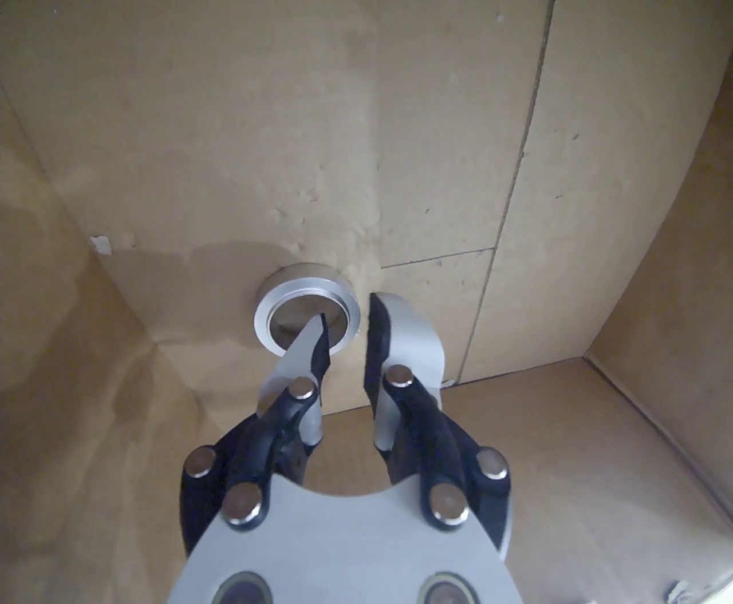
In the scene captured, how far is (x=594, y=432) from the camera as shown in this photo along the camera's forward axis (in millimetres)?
172

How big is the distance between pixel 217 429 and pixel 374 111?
0.201m

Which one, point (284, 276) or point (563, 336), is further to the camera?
point (563, 336)

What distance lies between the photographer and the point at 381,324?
0.106 m

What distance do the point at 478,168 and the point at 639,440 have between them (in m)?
0.205

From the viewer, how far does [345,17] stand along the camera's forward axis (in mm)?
76

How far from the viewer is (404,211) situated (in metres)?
0.118

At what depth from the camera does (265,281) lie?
0.125 m

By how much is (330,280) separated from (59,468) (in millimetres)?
104

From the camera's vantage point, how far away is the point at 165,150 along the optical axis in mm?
88

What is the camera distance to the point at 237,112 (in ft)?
0.281

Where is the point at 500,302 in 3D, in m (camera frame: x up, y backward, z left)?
(-0.001, -0.165, -0.089)

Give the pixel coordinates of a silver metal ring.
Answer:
(268, 312)

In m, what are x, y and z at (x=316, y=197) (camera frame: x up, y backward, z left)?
(0.041, -0.108, 0.015)

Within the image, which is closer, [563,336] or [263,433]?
[263,433]

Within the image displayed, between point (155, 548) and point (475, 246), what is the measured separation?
0.189 m

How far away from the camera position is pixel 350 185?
107 mm

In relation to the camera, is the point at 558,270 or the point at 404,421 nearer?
the point at 404,421
